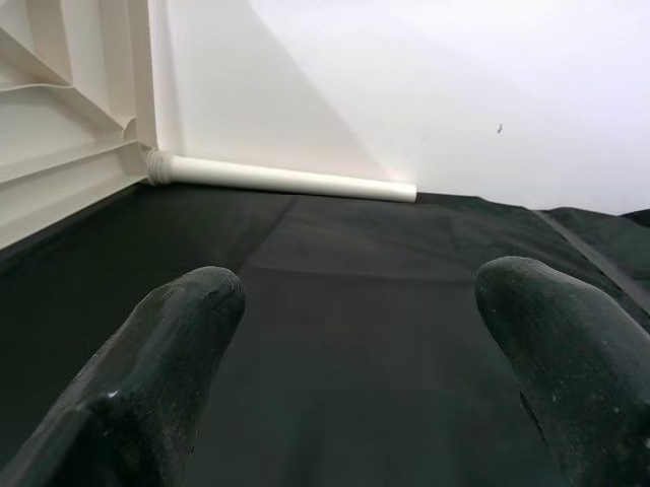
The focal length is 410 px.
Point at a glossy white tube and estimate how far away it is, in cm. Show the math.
Position in the image: (166, 167)
Edge pixels: (148, 165), (414, 185)
Size in the image = sqrt((414 - 148)**2 + (185 - 165)**2) = 267 px
Physical size ~ 38.7 cm
Depth = focal length * physical size / size in the image = 410 * 38.7 / 267 = 59.4 cm
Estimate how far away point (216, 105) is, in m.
0.606
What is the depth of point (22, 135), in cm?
36.3
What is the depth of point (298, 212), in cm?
50.9
